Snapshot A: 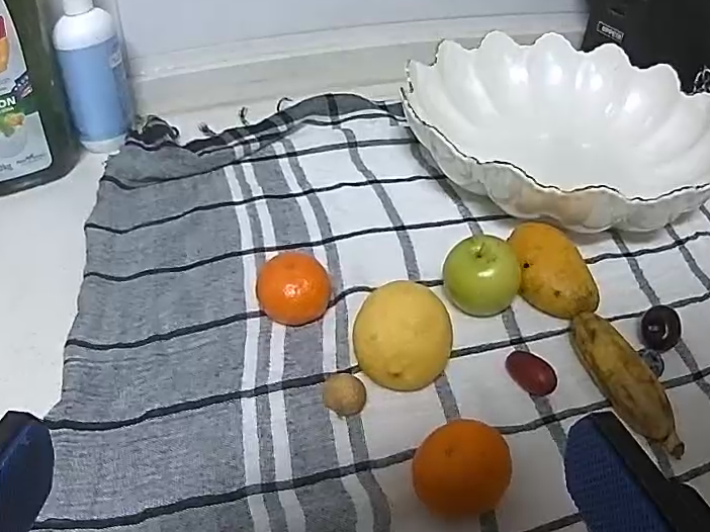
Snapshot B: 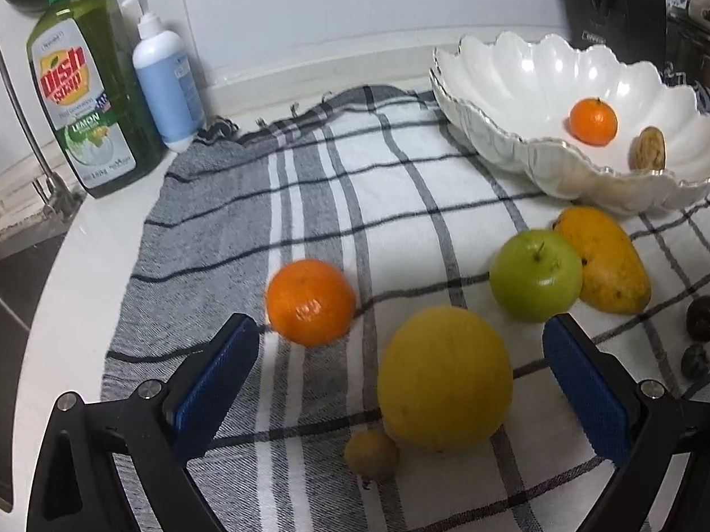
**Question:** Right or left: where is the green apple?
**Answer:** right

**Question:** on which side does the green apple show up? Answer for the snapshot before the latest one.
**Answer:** right

